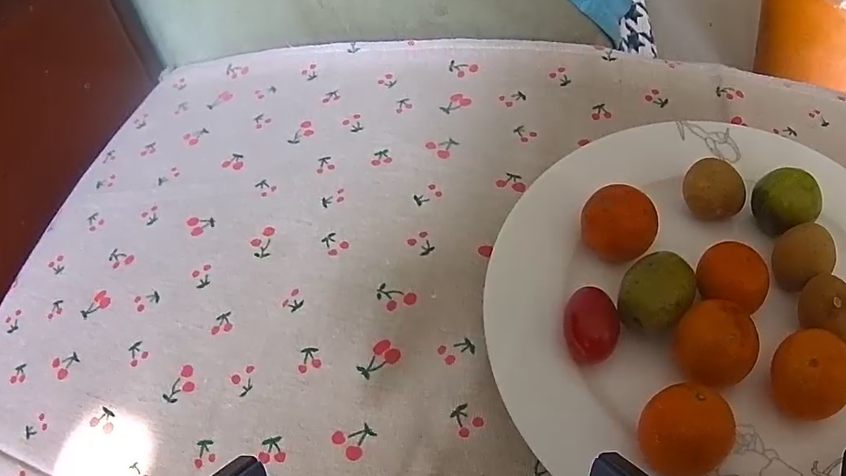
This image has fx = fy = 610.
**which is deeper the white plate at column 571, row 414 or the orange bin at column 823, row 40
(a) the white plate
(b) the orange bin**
b

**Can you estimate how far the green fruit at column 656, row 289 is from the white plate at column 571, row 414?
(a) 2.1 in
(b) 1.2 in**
a

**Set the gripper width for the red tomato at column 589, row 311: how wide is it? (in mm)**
21 mm.

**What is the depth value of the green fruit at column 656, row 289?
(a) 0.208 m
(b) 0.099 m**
a

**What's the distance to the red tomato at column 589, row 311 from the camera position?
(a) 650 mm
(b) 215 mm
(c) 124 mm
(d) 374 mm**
b

